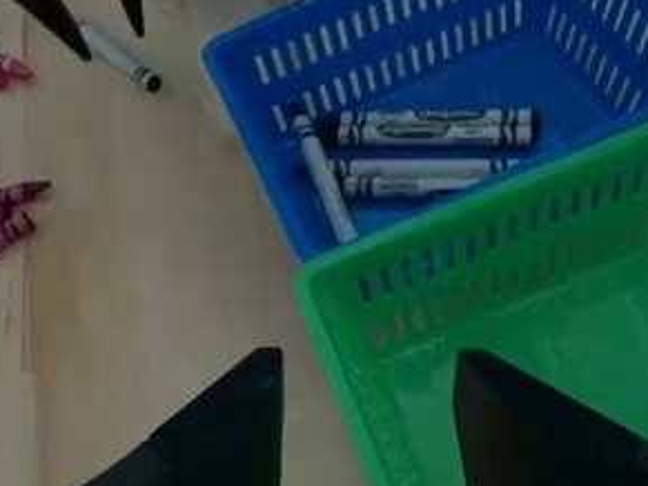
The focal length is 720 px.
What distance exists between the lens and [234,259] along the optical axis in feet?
0.942

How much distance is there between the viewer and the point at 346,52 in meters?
0.294

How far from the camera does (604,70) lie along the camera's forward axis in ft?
0.934

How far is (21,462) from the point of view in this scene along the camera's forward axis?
25.5 cm

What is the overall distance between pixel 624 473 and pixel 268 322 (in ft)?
0.679

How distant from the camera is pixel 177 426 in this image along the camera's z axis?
0.253 ft

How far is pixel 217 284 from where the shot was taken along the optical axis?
11.12 inches

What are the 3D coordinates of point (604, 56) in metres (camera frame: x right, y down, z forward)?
(0.108, -0.072, 0.282)

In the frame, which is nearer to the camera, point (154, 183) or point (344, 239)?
point (344, 239)

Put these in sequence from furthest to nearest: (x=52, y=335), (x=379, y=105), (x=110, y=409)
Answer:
(x=379, y=105) → (x=52, y=335) → (x=110, y=409)

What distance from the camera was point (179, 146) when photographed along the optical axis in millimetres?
327

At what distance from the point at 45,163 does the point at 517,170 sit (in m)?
0.225

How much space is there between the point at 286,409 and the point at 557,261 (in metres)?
0.105

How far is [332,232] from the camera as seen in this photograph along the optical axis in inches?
10.84

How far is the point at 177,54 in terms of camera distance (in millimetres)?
361

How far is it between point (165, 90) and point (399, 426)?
0.669 ft

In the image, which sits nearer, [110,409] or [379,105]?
[110,409]

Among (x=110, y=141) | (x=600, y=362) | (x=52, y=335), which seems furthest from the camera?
(x=110, y=141)

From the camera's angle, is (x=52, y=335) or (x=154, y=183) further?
(x=154, y=183)

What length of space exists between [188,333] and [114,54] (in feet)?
0.550

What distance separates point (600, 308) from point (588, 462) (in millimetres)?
188

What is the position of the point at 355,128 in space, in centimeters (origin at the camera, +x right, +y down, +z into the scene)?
(1.3, -4.7, 29.9)

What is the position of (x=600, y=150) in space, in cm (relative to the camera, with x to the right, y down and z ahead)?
(8.1, -2.7, 21.3)
